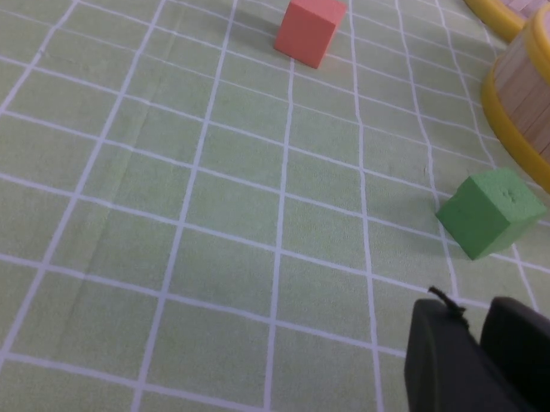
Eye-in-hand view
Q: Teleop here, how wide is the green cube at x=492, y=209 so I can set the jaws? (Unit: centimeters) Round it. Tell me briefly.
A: The true width of the green cube at x=492, y=209 is 5 cm.
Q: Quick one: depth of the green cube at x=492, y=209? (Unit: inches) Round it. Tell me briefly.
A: The camera is separated from the green cube at x=492, y=209 by 11 in.
